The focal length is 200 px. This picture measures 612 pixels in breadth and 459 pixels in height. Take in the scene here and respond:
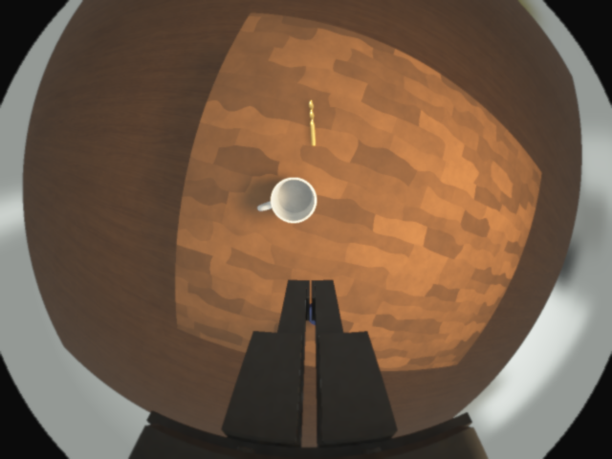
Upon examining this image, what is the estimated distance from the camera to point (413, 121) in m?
0.42

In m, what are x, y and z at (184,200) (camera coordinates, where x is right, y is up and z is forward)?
(-0.312, 0.075, 0.457)

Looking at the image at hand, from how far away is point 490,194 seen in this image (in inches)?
18.60

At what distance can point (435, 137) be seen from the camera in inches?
16.99

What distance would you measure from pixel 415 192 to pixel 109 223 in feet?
6.15

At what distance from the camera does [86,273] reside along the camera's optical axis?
45.55 inches

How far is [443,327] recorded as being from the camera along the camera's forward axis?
59.5 centimetres

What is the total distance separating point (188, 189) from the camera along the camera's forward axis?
0.45 meters

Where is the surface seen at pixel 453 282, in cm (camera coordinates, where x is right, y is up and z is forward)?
(49.3, -17.7, 54.4)

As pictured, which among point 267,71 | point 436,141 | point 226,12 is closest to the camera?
point 267,71

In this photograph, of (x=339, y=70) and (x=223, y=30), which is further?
(x=223, y=30)

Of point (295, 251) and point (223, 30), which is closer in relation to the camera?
point (295, 251)

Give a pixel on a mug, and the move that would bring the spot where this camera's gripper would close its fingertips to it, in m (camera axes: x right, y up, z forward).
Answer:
(292,200), offset (-0.035, 0.111, 0.320)

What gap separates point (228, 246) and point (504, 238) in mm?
947

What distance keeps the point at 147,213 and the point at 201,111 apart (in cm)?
72.5

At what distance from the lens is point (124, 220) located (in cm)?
105.2

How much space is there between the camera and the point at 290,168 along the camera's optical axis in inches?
17.66

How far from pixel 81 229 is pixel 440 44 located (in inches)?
129.22
